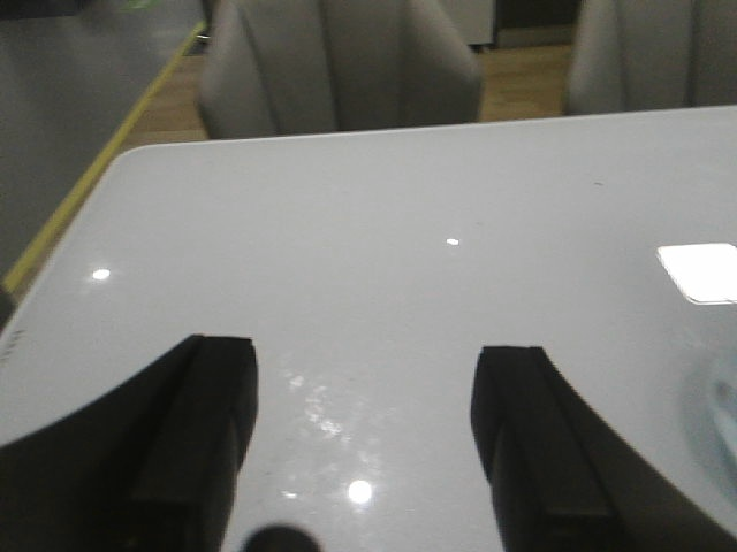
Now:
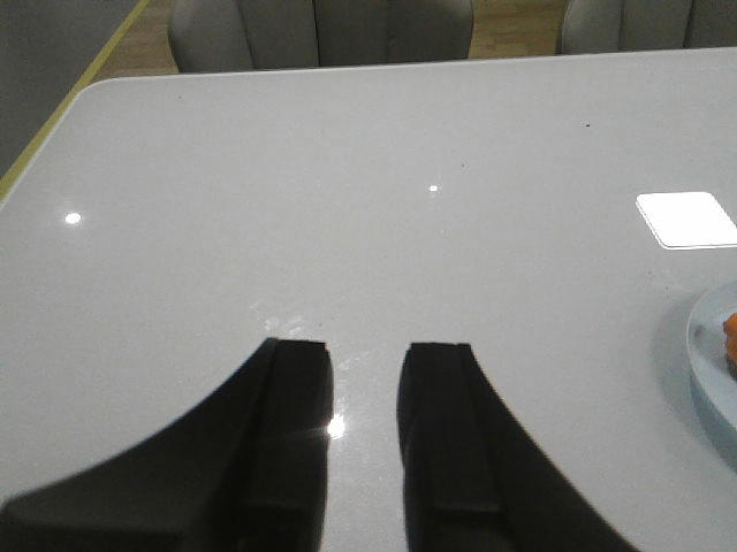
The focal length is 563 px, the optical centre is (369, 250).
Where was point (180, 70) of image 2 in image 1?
[209, 135]
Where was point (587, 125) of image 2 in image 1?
[599, 183]
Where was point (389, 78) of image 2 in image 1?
[407, 141]
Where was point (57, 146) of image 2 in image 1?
[94, 210]
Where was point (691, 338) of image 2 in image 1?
[716, 396]
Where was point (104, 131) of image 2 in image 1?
[138, 195]
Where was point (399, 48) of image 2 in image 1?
[414, 111]
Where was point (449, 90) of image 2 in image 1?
[465, 151]
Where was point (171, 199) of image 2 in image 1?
[202, 259]
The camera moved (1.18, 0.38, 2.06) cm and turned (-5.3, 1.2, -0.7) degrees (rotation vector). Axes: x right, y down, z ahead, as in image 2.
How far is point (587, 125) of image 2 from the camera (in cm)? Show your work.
Same point in image 1: (599, 183)
Lens distortion: small
With the camera's turn undone = (599, 183) rotated by (5.3, -1.2, 0.7) degrees = (590, 133)
Disparity in y = 133 - 125 = 8 px, too small to triangulate
Estimated depth ≈ 65.8 cm
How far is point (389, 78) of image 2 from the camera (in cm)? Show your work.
Same point in image 1: (407, 141)
Lens distortion: small
With the camera's turn undone = (407, 141) rotated by (5.3, -1.2, 0.7) degrees = (398, 86)
Disparity in x = 398 - 389 = 9 px, too small to triangulate
Estimated depth ≈ 77.2 cm
